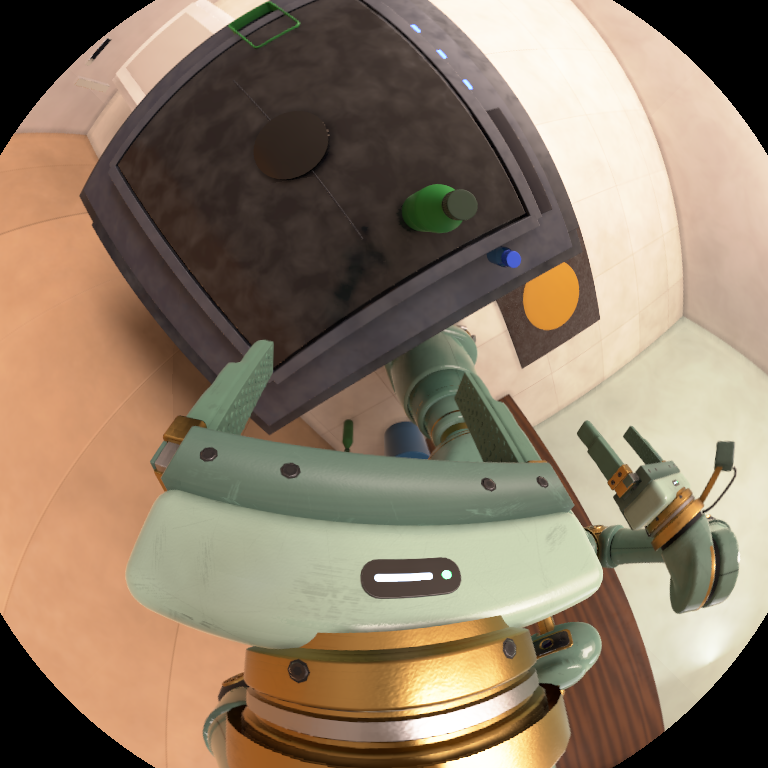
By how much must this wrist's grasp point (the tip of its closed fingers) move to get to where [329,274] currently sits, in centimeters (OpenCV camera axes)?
(-7.9, -16.7, 24.7)

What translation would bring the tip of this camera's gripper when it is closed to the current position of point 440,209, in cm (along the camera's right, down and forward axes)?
(6.7, -17.4, 8.3)

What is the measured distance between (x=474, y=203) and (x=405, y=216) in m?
0.156

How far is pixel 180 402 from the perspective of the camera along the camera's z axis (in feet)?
2.926

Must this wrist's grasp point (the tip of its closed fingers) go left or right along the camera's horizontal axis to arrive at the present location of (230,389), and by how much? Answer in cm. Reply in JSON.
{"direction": "left", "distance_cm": 5.2}

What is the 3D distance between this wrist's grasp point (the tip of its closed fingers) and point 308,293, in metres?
0.318

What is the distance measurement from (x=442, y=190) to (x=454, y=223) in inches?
1.61

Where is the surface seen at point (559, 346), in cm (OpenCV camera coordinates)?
(116.3, -24.9, 151.3)

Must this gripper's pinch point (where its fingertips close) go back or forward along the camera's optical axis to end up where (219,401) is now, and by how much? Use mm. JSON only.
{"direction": "back", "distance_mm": 66}

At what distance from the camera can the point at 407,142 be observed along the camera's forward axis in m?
0.289

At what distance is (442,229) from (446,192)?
0.163 ft

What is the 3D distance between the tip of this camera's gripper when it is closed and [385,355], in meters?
0.386

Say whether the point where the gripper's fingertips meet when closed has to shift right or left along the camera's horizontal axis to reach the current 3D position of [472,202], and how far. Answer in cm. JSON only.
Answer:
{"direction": "right", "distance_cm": 9.2}

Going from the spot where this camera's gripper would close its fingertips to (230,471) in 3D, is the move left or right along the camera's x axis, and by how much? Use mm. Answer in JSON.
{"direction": "left", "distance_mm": 26}

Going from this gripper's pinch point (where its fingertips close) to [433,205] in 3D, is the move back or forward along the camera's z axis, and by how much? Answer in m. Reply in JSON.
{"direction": "forward", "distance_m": 0.089}

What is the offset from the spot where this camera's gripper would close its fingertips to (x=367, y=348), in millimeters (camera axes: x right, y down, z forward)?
(-23, -60, 352)

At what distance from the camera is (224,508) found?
43 mm

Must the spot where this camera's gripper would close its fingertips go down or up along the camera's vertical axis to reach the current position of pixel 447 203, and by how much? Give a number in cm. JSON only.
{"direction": "up", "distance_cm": 16.1}

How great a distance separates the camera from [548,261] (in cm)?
43.9

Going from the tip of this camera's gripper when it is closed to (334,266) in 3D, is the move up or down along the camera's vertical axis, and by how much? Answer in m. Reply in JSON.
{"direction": "up", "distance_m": 0.178}
